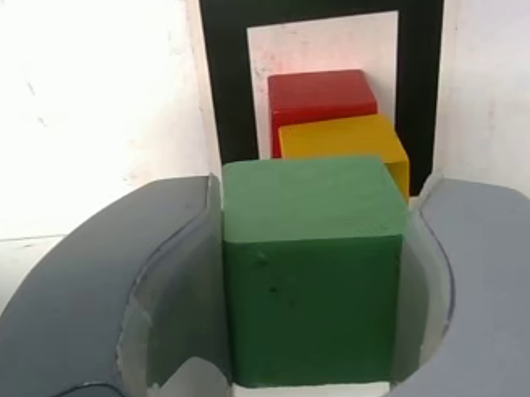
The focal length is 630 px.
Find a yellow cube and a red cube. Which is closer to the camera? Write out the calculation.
Yellow cube: pixel (370, 134), depth ~ 22.1 cm
Red cube: pixel (319, 96), depth ~ 24.5 cm
Compare the depths: 22.1 < 24.5
Answer: yellow cube
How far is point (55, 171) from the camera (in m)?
0.30
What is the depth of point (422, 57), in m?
0.26
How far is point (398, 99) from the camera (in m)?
0.27
